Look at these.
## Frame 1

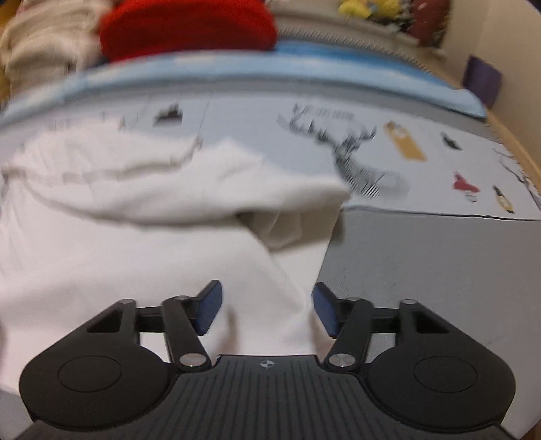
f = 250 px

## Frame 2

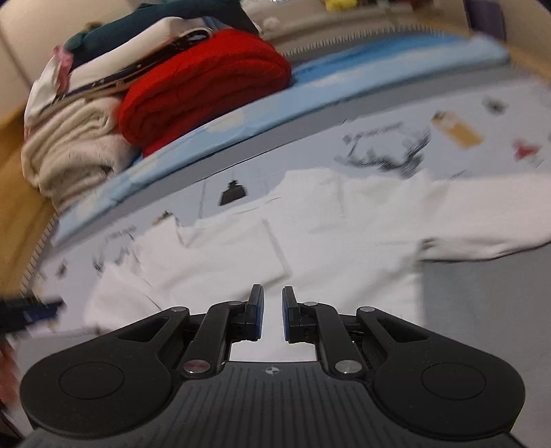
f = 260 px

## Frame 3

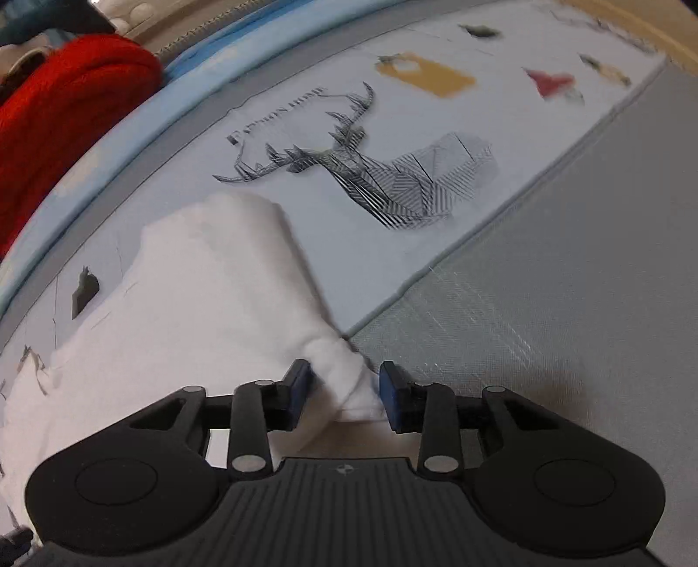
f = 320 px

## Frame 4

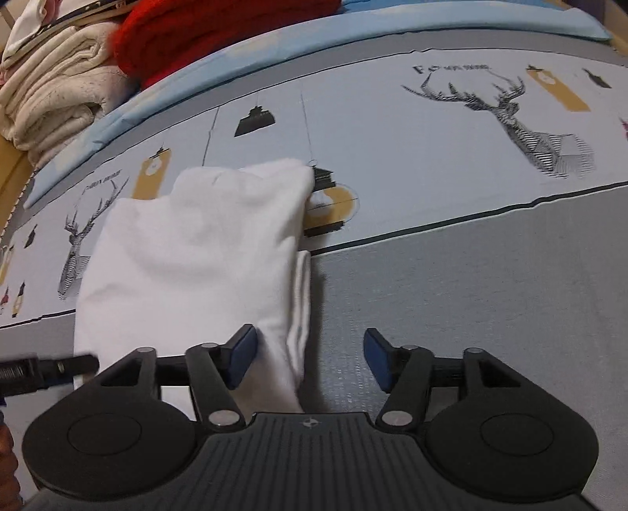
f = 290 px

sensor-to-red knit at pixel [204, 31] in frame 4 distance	493 mm.
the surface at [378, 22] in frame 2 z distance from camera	874 mm.
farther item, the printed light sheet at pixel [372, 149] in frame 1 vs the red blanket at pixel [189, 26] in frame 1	The red blanket.
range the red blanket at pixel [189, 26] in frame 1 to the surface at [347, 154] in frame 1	615 mm.
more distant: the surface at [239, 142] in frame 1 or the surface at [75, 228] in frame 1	The surface at [239, 142] in frame 1.
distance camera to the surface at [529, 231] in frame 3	184 mm.
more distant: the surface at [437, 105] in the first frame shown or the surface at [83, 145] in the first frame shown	The surface at [437, 105] in the first frame shown.
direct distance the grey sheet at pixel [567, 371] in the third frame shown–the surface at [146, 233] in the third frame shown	373 mm.
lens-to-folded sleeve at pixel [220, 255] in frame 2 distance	390 mm.
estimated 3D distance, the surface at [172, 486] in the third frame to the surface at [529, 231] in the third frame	217 mm.
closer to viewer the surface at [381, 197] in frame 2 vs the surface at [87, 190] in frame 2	The surface at [381, 197] in frame 2.
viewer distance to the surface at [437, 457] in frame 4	43 mm.
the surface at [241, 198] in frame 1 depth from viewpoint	203 mm.
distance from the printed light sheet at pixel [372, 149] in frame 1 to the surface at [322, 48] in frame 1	673 mm.
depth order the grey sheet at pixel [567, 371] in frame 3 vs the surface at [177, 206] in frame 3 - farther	The surface at [177, 206] in frame 3.
